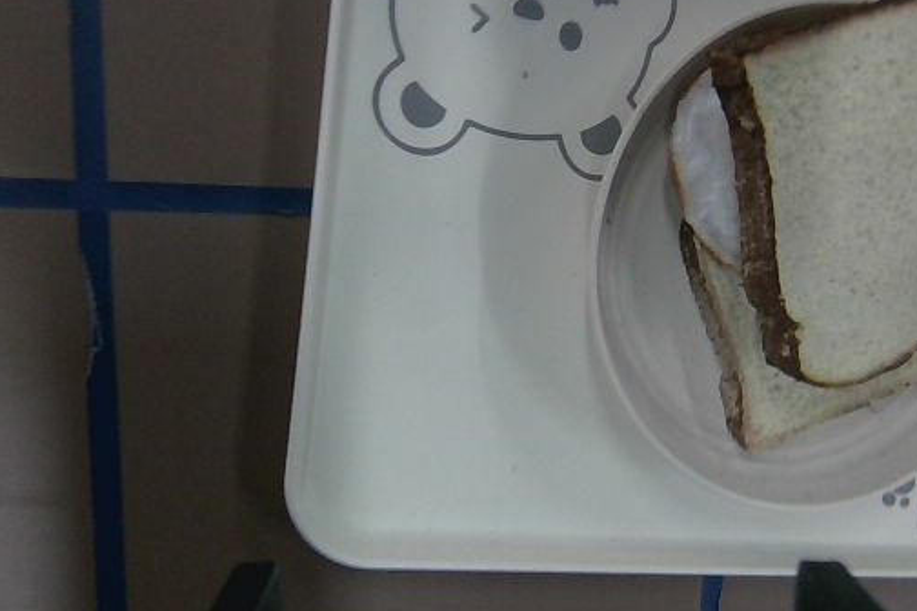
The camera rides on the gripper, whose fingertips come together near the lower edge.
- What's the sideways correction so the jaws line up with the plate at column 648, row 326? Answer in inches.
- 2.4 inches to the right
- How far is the bread at column 846, row 111 displaced sideways from the gripper fingers? Answer in inches.
- 4.5 inches to the right
- How much farther forward along the tool axis is the plate at column 648, row 326 than the fingertips? Answer in inches.
- 7.2 inches
- How far back from the lens is the bread at column 846, row 111? Answer in inches.
- 11.2 inches
